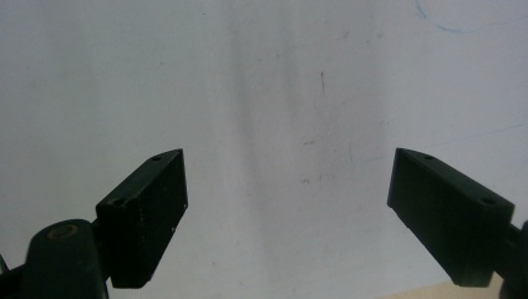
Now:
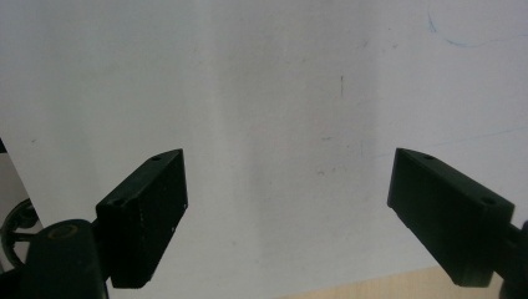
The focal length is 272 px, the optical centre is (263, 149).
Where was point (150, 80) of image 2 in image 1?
[107, 86]
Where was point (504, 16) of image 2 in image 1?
out of view
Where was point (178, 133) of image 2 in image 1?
[143, 144]
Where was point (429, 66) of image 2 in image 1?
[420, 57]
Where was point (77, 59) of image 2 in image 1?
[25, 65]
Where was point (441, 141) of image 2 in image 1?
[441, 140]
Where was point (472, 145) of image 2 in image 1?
[477, 143]
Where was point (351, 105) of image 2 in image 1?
[335, 104]
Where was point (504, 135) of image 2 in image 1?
[514, 130]
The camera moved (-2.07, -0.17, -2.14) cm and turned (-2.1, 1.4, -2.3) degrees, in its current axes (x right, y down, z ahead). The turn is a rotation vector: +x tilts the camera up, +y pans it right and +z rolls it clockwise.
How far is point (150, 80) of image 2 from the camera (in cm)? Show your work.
Match in image 1: (107, 86)
Lens distortion: small
Corrected for the turn = (107, 86) rotated by (2.1, -1.4, 2.3) degrees = (99, 68)
Parallax in x = 99 − 150 = -51 px
Pixels from centre = 99 − 263 = -164 px
Depth = (focal length × move right − pixels from centre × move ahead) ÷ parallax = (272 × (-2.07) − (-164) × (-2.14)) ÷ (-51) = (-563.04 − 350.96) ÷ (-51) = -914 ÷ (-51) = 17.9 cm
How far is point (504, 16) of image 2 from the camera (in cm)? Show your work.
Match in image 1: out of view, so can't triangulate
Estimated depth ≈ 18.9 cm
